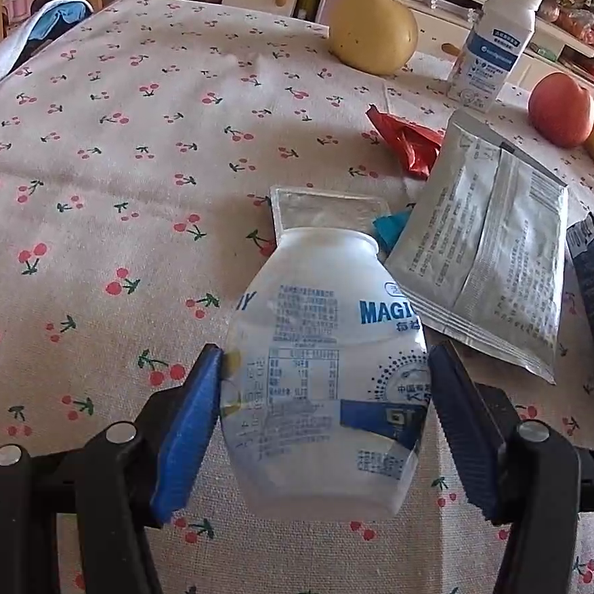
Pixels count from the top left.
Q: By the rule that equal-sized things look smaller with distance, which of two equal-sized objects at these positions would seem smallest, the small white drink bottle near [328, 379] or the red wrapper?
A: The red wrapper.
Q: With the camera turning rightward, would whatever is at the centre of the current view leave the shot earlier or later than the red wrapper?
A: Earlier.
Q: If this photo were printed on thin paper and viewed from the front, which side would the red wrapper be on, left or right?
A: Right.
